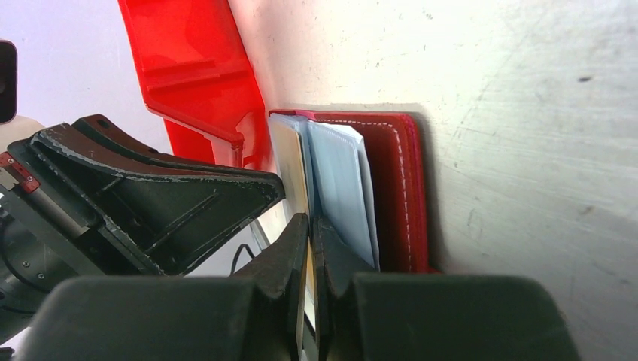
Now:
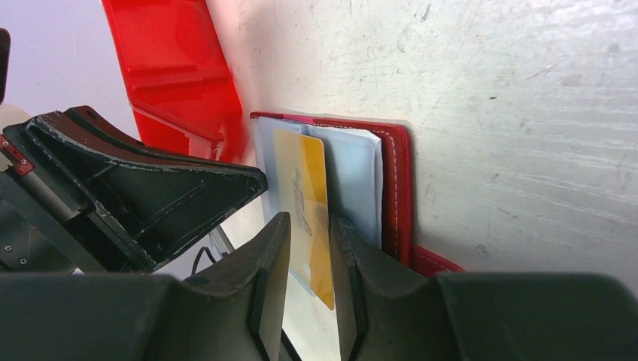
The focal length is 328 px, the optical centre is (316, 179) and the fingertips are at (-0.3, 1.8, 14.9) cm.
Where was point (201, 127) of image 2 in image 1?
[220, 128]
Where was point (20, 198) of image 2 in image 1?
[29, 216]
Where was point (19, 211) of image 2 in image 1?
[29, 229]
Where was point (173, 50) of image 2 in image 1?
[185, 46]
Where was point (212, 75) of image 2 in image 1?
[230, 70]
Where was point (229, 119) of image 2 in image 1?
[253, 117]
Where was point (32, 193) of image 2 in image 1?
[40, 210]
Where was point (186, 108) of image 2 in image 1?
[204, 108]
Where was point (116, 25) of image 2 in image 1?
[131, 23]
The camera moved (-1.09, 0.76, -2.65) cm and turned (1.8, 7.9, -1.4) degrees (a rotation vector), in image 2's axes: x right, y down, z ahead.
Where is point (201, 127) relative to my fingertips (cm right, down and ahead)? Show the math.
In image 1: (220, 128)
Lens distortion: small
Without the rotation = (220, 128) rotated by (-1.8, -7.9, 1.4) degrees = (170, 133)
Disparity in x = 170 - 201 = -31 px
Pixels from centre = 170 - 316 = -146 px
Depth = (focal length × move right - pixels from centre × move ahead) / disparity = (328 × (-1.09) - (-146) × (-2.65)) / (-31) = (-357.52 - 386.9) / (-31) = -744.42 / (-31) = 24.0 cm
Right of the camera = (x - centre x) × depth / focal length = (201 - 316) × 24.0 / 328 = -8.4 cm
Down from the camera = (y - centre y) × depth / focal length = (127 - 179) × 24.0 / 328 = -3.8 cm
From the fingertips = (right, down, depth) - fingertips = (-8.4, -3.8, 24.0) - (-0.3, 1.8, 14.9) = (-8.1, -5.6, 9.1) cm
Would closing now pinch that exact spot? no
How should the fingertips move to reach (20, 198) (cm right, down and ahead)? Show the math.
In image 1: (29, 216)
Lens distortion: small
Without the rotation = (29, 216) rotated by (-1.8, -7.9, 1.4) degrees = (-65, 224)
Disparity in x = -65 - 20 = -85 px
Pixels from centre = -65 - 316 = -381 px
Depth = (focal length × move right - pixels from centre × move ahead) / disparity = (328 × (-1.09) - (-381) × (-2.65)) / (-85) = (-357.52 - 1009.65) / (-85) = -1367.17 / (-85) = 16.1 cm
Right of the camera ≈ -14.8 cm
Down from the camera ≈ 0.9 cm
From the fingertips = (right, down, depth) - fingertips = (-14.8, 0.9, 16.1) - (-0.3, 1.8, 14.9) = (-14.5, -0.9, 1.2) cm
Would closing now pinch that exact spot? no
